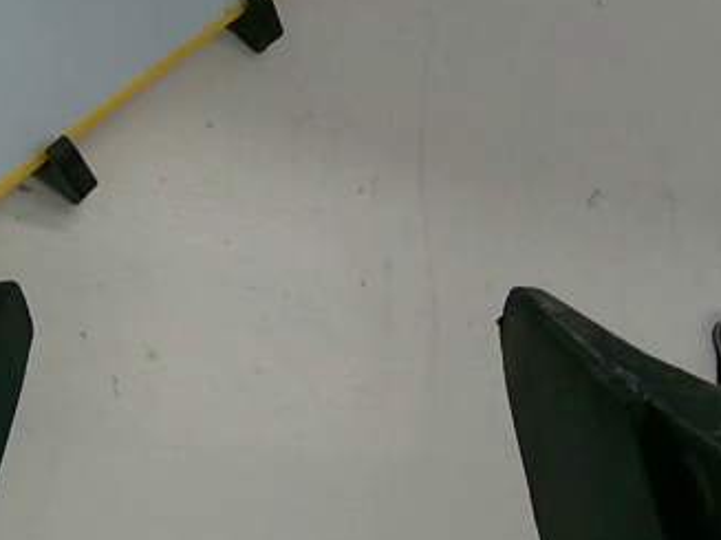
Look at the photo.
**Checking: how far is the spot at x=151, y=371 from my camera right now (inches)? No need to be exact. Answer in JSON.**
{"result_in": 17}

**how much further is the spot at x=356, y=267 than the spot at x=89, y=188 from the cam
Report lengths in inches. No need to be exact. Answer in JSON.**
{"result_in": 3}

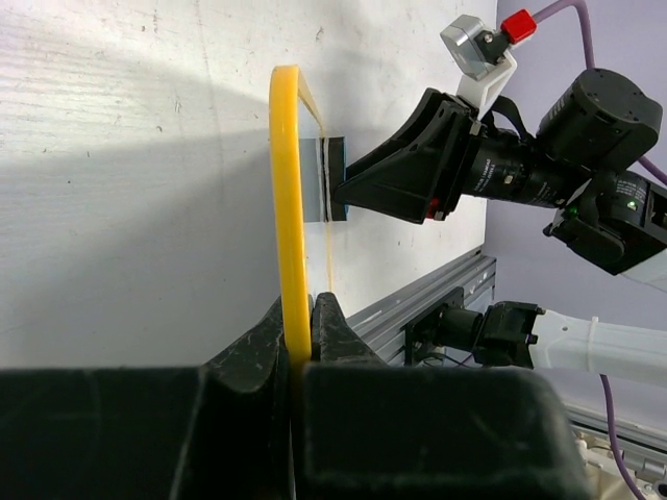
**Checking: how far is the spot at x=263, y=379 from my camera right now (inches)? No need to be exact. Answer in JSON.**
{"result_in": 3}

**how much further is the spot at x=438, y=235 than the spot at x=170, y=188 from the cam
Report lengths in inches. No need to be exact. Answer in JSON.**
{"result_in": 14}

